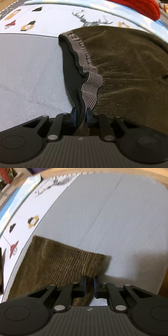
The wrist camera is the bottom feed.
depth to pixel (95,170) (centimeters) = 32.5
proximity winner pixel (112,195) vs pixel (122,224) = pixel (122,224)
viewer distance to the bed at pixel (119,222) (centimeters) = 21.0
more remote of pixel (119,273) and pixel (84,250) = pixel (84,250)
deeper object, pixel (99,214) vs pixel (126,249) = pixel (99,214)
